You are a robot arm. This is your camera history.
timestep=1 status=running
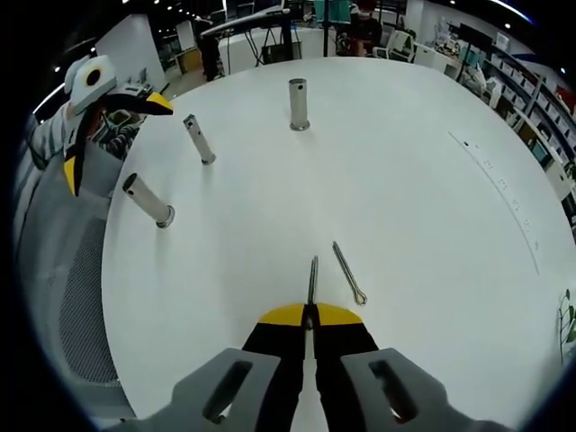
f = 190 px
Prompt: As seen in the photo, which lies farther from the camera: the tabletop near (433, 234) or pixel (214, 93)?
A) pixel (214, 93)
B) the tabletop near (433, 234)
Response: A

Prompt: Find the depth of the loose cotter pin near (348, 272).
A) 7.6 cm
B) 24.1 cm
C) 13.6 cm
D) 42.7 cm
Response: C

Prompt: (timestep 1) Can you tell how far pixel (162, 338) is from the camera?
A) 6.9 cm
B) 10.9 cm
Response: B

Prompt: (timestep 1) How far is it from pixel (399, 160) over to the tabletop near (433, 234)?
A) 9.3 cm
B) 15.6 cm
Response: A

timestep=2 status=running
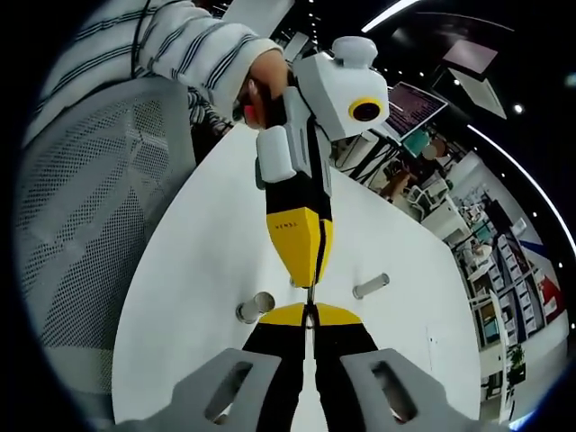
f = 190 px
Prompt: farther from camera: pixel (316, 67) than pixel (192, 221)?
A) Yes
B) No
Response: B

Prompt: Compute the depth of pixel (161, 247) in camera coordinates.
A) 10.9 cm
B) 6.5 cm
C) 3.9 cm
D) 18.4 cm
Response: D

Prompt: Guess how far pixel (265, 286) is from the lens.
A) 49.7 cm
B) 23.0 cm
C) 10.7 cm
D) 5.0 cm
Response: B

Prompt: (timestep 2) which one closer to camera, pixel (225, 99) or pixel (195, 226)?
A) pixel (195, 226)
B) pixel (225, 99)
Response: B

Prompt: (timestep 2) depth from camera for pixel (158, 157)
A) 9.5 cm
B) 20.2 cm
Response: B

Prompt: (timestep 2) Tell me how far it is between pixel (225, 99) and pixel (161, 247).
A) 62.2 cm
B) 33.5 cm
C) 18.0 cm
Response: C

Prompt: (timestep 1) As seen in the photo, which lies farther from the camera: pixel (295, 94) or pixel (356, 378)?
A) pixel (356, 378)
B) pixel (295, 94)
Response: B

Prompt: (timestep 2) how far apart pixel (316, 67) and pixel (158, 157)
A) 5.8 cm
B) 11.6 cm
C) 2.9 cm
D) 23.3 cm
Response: D

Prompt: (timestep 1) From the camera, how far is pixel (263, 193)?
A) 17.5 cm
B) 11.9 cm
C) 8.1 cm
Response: A

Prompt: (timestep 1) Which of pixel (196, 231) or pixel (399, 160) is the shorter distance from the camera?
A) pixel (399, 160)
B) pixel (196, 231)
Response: B

